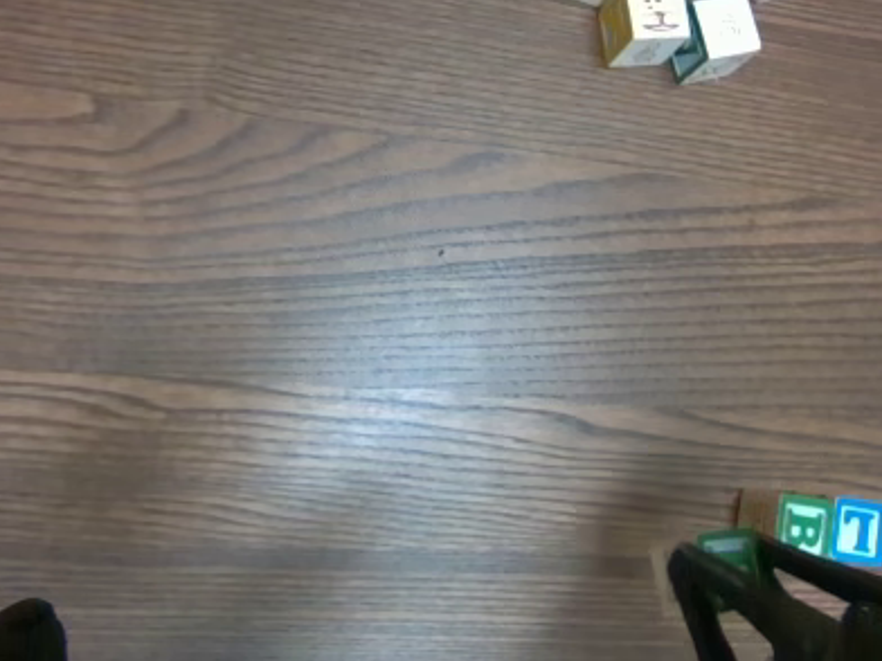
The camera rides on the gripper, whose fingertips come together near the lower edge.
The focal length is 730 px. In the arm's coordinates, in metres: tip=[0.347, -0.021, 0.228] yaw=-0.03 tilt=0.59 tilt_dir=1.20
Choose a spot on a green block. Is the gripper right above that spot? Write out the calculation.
Green block: pixel (804, 513)
Spot straight below the gripper: (315, 506)
Error right in the picture ≈ 0.224 m
Error up in the picture ≈ -0.002 m
Picture right, in the arm's axes = (cos(yaw), sin(yaw)) = (cos(-0.03), sin(-0.03)) = (1.000, -0.030)
Picture up, in the arm's axes = (-sin(yaw), cos(yaw)) = (0.030, 1.000)
Move = error right * picture right + error up * picture up = 0.224 * (1.000, -0.030) + (-0.002) * (0.030, 1.000) = (0.224, -0.009) m
New position = tip + move = (0.347, -0.021) + (0.224, -0.009) = (0.571, -0.030) m
Length of the move = sqrt(0.224^2 + (-0.009)^2) = 0.224 m
Lined up (within 0.02 m)? 0.224 >= 0.02, so no
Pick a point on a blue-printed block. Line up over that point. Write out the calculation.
Blue-printed block: pixel (865, 518)
Spot straight below the gripper: (315, 506)
Error right in the picture ≈ 0.256 m
Error up in the picture ≈ -0.005 m
Picture right, in the arm's axes = (cos(yaw), sin(yaw)) = (cos(-0.03), sin(-0.03)) = (1.000, -0.030)
Picture up, in the arm's axes = (-sin(yaw), cos(yaw)) = (0.030, 1.000)
Move = error right * picture right + error up * picture up = 0.256 * (1.000, -0.030) + (-0.005) * (0.030, 1.000) = (0.256, -0.013) m
New position = tip + move = (0.347, -0.021) + (0.256, -0.013) = (0.603, -0.034) m
Length of the move = sqrt(0.256^2 + (-0.013)^2) = 0.256 m
Lined up already (within 0.02 m)? 0.256 >= 0.02, so no
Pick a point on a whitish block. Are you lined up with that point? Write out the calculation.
Whitish block: pixel (644, 10)
Spot straight below the gripper: (315, 506)
Error right in the picture ≈ 0.144 m
Error up in the picture ≈ 0.233 m
Picture right, in the arm's axes = (cos(yaw), sin(yaw)) = (cos(-0.03), sin(-0.03)) = (1.000, -0.030)
Picture up, in the arm's axes = (-sin(yaw), cos(yaw)) = (0.030, 1.000)
Move = error right * picture right + error up * picture up = 0.144 * (1.000, -0.030) + 0.233 * (0.030, 1.000) = (0.151, 0.229) m
New position = tip + move = (0.347, -0.021) + (0.151, 0.229) = (0.498, 0.208) m
Length of the move = sqrt(0.151^2 + 0.229^2) = 0.274 m
Lined up (within 0.02 m)? 0.274 >= 0.02, so no
